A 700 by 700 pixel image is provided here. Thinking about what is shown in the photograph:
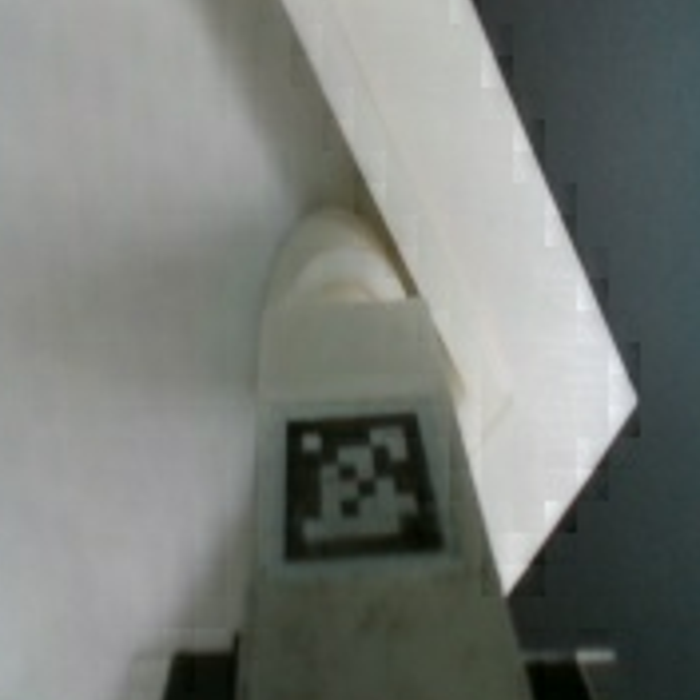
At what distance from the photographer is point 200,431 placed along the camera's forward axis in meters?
0.157

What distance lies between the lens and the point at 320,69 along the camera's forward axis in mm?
119

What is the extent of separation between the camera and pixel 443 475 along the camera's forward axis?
3.27 inches

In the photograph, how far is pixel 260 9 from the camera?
141mm

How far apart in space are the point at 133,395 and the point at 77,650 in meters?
0.044

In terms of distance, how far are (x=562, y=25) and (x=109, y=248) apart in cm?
11.1

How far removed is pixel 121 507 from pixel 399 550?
0.345 ft

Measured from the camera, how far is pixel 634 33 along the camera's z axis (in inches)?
6.07

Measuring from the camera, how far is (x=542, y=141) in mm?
156

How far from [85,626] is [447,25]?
12.3 centimetres

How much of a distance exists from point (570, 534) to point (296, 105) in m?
0.100

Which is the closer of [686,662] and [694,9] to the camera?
[694,9]

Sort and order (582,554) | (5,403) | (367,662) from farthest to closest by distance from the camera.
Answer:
1. (582,554)
2. (5,403)
3. (367,662)

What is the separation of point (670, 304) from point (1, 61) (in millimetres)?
165

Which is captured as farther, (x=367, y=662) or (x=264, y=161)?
(x=264, y=161)

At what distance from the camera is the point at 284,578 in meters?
0.073

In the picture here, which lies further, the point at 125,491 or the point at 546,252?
the point at 125,491

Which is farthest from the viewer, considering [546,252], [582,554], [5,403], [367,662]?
[582,554]

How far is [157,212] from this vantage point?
0.147m

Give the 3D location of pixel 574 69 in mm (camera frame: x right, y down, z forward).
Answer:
(54, -38, 154)

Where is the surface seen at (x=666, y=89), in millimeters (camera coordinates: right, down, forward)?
(77, -36, 158)

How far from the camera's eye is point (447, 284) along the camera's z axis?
0.423 ft

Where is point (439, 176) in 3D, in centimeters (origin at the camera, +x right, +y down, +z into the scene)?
(1.8, -1.9, 12.5)
